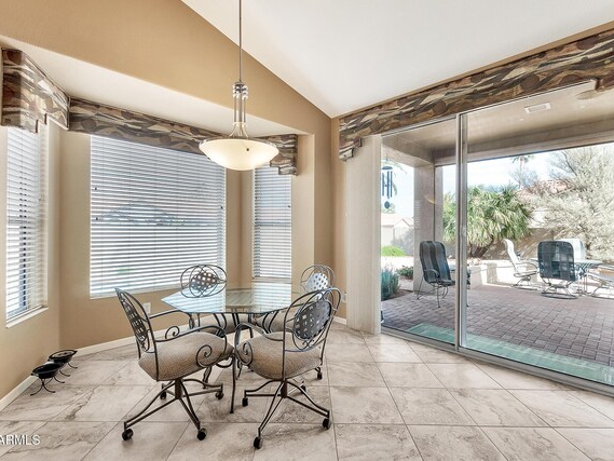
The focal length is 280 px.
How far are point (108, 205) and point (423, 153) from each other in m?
3.65

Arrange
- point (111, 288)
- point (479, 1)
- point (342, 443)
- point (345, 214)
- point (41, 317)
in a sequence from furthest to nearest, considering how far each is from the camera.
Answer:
point (345, 214) → point (111, 288) → point (41, 317) → point (479, 1) → point (342, 443)

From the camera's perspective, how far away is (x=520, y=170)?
8.95 feet

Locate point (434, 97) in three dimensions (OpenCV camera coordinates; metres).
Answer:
(1.31, -1.37, 2.92)

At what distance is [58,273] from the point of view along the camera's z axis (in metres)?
2.79

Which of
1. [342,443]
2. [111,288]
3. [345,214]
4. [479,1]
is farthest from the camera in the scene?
[345,214]

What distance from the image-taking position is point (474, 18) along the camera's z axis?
7.15 feet

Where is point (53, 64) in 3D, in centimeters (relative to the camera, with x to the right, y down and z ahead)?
(-198, -130, 223)

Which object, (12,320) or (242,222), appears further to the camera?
(242,222)

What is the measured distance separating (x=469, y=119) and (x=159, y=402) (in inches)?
149

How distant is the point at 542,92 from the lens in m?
2.33

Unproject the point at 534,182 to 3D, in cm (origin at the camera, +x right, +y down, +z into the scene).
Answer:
(213, -44, 264)

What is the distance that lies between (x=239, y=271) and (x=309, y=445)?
2.80m

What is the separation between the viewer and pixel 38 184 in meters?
2.60

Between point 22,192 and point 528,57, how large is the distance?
440cm

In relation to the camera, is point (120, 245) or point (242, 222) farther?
point (242, 222)

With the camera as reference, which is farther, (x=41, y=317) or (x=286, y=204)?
(x=286, y=204)

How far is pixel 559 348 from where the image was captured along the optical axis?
2608 millimetres

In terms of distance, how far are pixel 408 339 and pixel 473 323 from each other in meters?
0.73

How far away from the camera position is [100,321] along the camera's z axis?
3003 mm

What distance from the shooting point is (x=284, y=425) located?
1.87 m

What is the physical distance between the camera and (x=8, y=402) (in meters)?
2.11

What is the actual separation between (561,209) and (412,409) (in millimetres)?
2156
